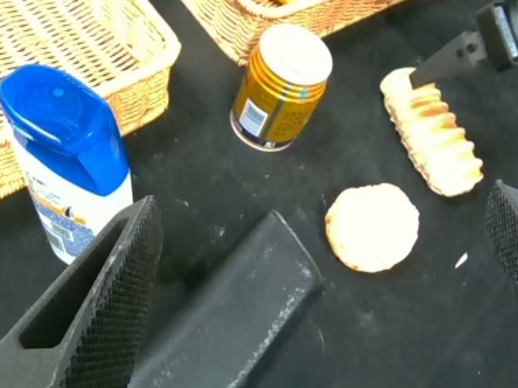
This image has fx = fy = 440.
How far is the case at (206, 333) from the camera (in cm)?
29.3
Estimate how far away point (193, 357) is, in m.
0.28
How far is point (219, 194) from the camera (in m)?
0.37
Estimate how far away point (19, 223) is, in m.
0.31
